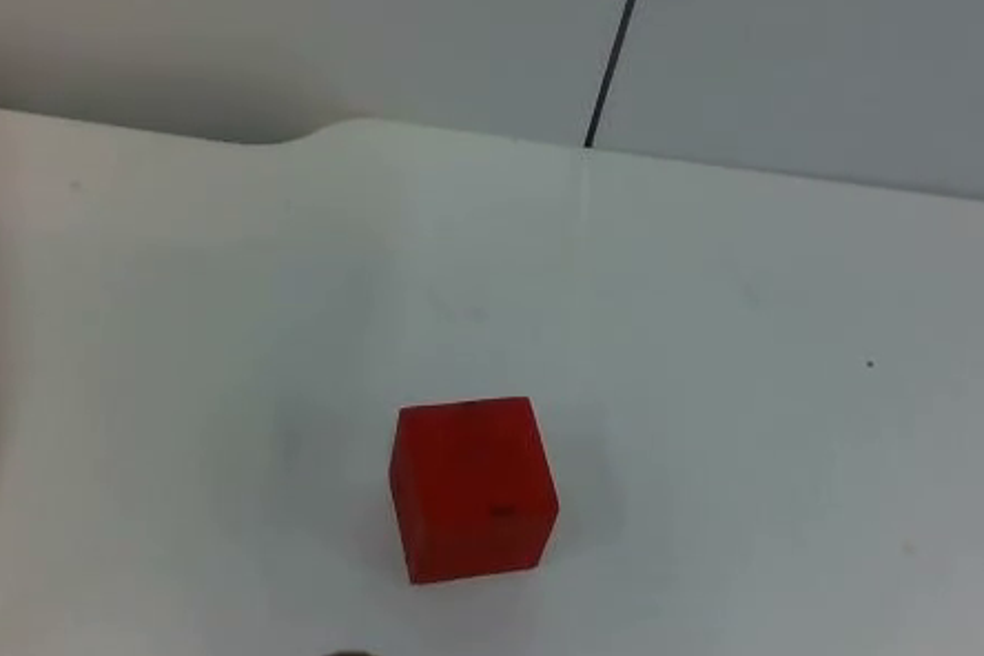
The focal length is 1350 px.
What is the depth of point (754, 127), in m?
0.641
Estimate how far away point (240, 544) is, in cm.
50.9
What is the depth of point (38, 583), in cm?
48.9
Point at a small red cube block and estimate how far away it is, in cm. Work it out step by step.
Pixel: (475, 488)
Edges: (461, 401), (486, 574)
Size in pixels = √((486 - 461)² + (574 - 401)²) = 175 px
Physical size ≈ 6.6 cm
Depth = focal length × physical size / size in pixels = 1350 × 6.6 / 175 = 50.9 cm
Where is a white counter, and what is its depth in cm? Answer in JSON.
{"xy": [810, 479], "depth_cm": 56.0}
